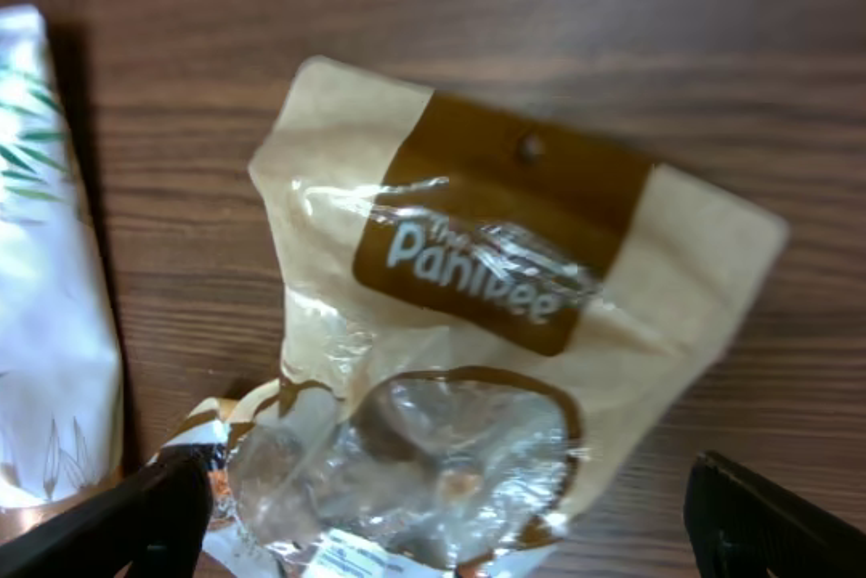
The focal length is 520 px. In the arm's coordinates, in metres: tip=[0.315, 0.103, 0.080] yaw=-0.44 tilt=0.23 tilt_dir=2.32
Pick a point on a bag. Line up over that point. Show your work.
Bag: at (481, 305)
Where the gripper would land: (487, 342)
Error right in the picture ~ -0.003 m
Error up in the picture ~ 0.011 m
Picture right, in the arm's axes = (cos(yaw), sin(yaw)) = (cos(-0.44), sin(-0.44)) = (0.905, -0.426)
Picture up, in the arm's axes = (-sin(yaw), cos(yaw)) = (0.426, 0.905)
Move = error right * picture right + error up * picture up = -0.003 * (0.905, -0.426) + 0.011 * (0.426, 0.905) = (0.002, 0.011) m
Target = tip + move = (0.315, 0.103) + (0.002, 0.011) = (0.317, 0.114) m
Length of the move = sqrt(0.002**2 + 0.011**2) = 0.011 m
Lined up before moving (within 0.02 m)? 0.011 < 0.02, so yes
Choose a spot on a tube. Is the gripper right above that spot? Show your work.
Tube: at (16, 275)
Where the gripper would land: (487, 342)
Error right in the picture ~ -0.177 m
Error up in the picture ~ 0.004 m
Picture right, in the arm's axes = (cos(yaw), sin(yaw)) = (cos(-0.44), sin(-0.44)) = (0.905, -0.426)
Picture up, in the arm's axes = (-sin(yaw), cos(yaw)) = (0.426, 0.905)
Move = error right * picture right + error up * picture up = -0.177 * (0.905, -0.426) + 0.004 * (0.426, 0.905) = (-0.158, 0.079) m
Target = tip + move = (0.315, 0.103) + (-0.158, 0.079) = (0.157, 0.182) m
Length of the move = sqrt((-0.158)**2 + 0.079**2) = 0.177 m
Lined up (within 0.02 m)? 0.177 >= 0.02, so no
